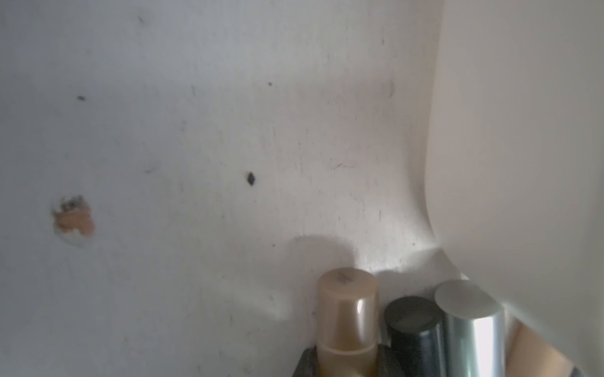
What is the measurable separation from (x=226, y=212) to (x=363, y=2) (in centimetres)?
7.4

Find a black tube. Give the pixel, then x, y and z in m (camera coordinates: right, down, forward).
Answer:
(414, 330), at (0.039, 0.046, 0.083)

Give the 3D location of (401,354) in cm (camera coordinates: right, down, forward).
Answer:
(3.5, 5.5, 8.5)

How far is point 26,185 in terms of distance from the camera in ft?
0.264

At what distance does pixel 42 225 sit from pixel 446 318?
12.8 centimetres

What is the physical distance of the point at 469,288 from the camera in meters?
0.093

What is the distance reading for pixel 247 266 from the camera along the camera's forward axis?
8.9cm

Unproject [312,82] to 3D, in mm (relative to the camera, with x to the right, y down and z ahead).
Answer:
(4, -30, 83)

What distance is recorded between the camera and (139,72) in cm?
7.9

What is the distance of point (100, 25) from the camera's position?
77mm

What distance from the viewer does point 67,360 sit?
0.287 ft

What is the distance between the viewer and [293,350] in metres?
0.094

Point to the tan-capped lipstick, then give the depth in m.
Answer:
[347,311], 0.074 m

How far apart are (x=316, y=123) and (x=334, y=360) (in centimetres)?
6.9

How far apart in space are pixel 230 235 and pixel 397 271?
0.062m

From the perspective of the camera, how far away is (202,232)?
8.6 cm
